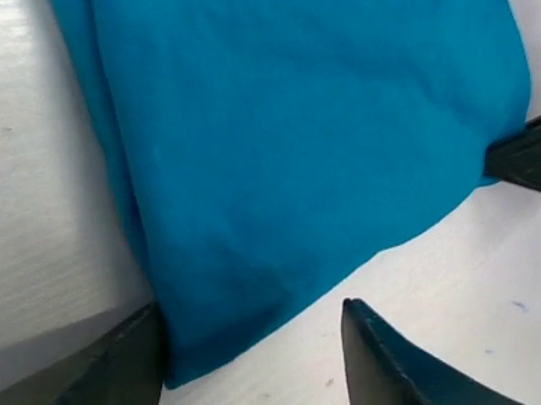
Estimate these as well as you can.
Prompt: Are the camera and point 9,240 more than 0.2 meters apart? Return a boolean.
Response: False

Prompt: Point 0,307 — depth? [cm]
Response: 12.1 centimeters.

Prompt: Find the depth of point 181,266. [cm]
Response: 14.3 centimeters.

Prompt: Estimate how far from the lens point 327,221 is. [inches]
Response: 7.1 inches.

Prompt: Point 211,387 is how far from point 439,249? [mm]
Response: 133 millimeters.

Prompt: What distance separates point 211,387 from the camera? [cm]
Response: 16.4 centimeters.

